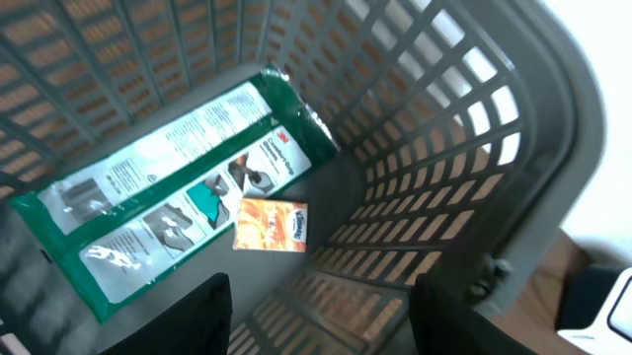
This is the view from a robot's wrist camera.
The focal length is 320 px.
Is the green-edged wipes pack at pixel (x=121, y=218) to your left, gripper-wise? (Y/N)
Y

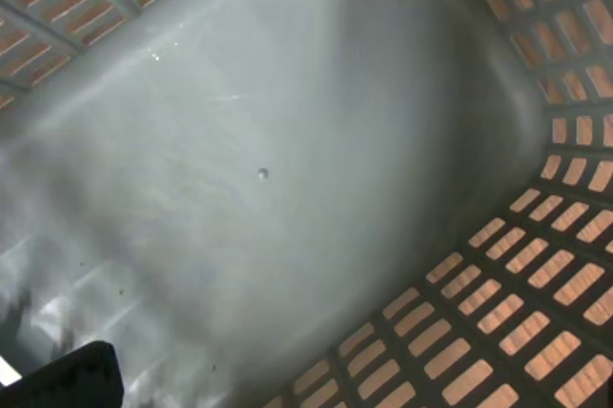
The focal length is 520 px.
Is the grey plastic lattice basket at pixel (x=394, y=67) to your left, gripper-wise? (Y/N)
N

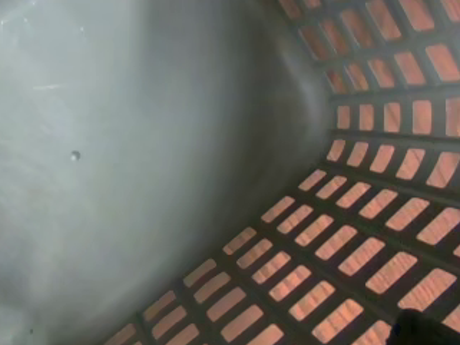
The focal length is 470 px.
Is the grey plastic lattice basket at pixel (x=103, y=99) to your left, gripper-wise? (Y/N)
Y

